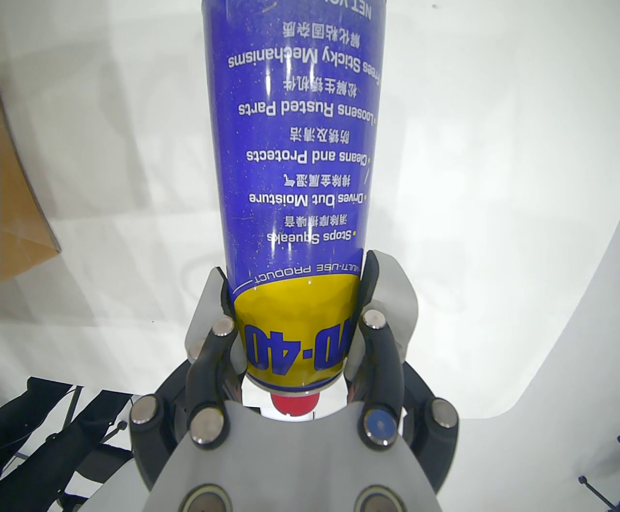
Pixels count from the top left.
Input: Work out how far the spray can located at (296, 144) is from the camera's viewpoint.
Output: About 6.8 centimetres.
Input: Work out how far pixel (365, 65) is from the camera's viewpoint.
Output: About 6.9 centimetres.
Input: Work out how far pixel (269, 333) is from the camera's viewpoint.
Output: About 9.2 centimetres.
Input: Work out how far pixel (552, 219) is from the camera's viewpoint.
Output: About 15.6 centimetres.
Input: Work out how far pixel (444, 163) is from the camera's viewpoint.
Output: About 14.8 centimetres.
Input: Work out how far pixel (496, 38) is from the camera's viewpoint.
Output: About 11.6 centimetres.
